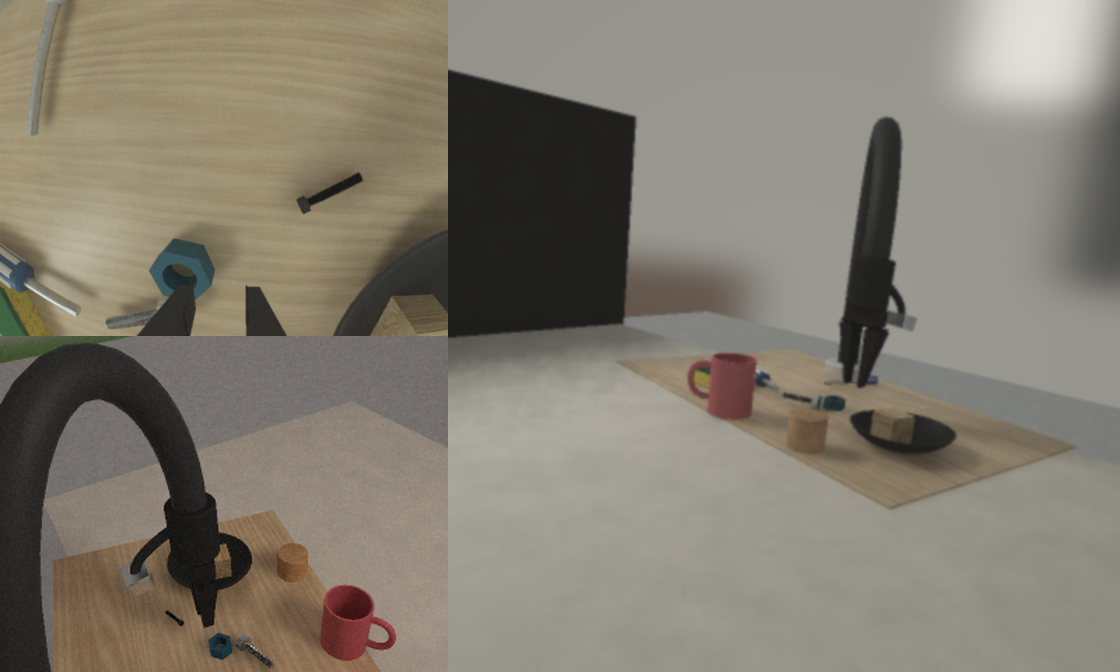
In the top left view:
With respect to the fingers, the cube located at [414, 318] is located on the right.
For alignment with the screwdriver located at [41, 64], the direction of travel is left.
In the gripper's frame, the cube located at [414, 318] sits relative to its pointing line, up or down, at 4 cm down.
